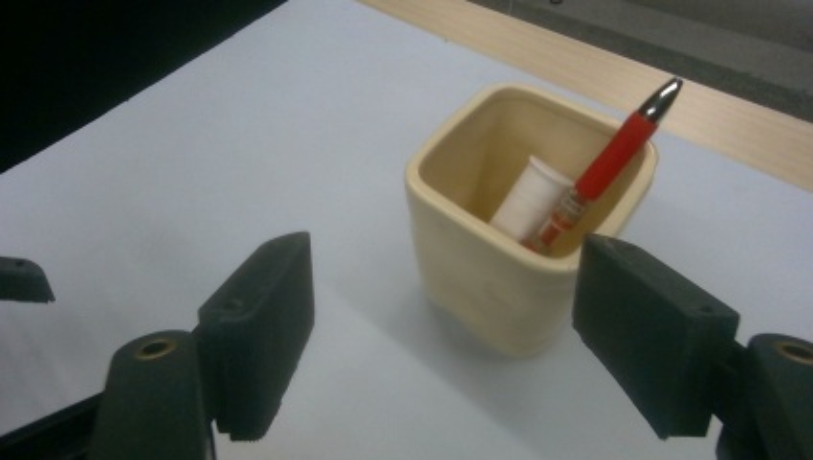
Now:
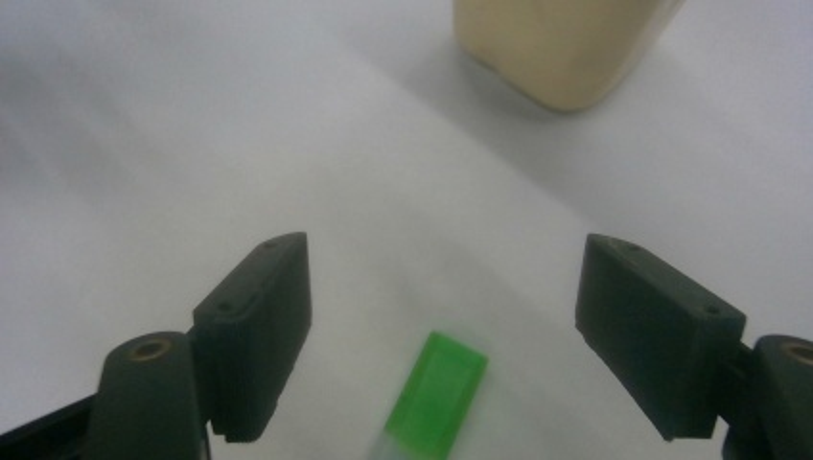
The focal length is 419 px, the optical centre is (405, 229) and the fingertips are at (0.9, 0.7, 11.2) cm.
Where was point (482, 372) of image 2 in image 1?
out of view
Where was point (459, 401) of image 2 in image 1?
out of view
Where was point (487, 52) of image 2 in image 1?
[450, 307]
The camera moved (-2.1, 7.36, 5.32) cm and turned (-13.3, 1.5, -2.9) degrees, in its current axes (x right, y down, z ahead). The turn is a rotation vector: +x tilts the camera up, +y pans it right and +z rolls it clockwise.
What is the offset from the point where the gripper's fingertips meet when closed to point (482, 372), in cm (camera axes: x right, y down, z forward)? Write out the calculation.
Match in image 1: out of view, so can't triangulate
Estimated depth ≈ 15.1 cm
Right of the camera = (x - centre x) · depth / focal length = (482 - 405) · 15.1 / 419 = 2.8 cm
Down from the camera = (y - centre y) · depth / focal length = (372 - 229) · 15.1 / 419 = 5.2 cm
From the fingertips = (right, down, depth) - fingertips = (2.8, 5.2, 15.1) - (0.9, 0.7, 11.2) = (1.9, 4.5, 3.9) cm
Between the fingers? no
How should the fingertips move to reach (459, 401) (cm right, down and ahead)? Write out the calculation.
Match in image 1: out of view, so can't triangulate
Estimated depth ≈ 14.6 cm
Right of the camera = (x - centre x) · depth / focal length = (459 - 405) · 14.6 / 419 = 1.9 cm
Down from the camera = (y - centre y) · depth / focal length = (401 - 229) · 14.6 / 419 = 6.0 cm
From the fingertips = (right, down, depth) - fingertips = (1.9, 6.0, 14.6) - (0.9, 0.7, 11.2) = (1.0, 5.3, 3.4) cm
Between the fingers? no
